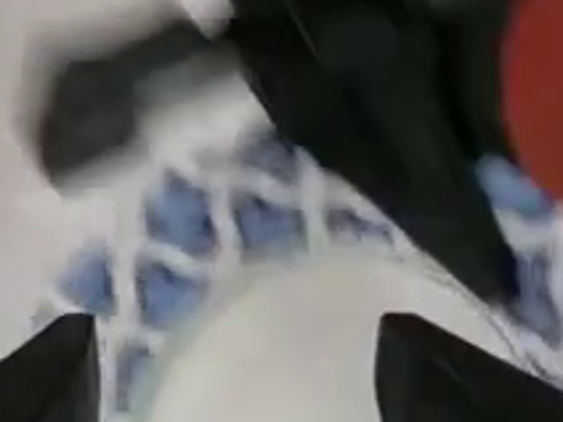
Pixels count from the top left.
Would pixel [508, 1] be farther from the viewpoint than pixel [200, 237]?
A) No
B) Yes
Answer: A) No
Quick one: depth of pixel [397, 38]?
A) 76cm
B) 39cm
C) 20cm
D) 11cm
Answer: C) 20cm
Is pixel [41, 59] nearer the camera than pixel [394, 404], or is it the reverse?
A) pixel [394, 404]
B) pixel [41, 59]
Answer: A) pixel [394, 404]
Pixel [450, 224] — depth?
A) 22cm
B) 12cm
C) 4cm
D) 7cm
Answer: A) 22cm
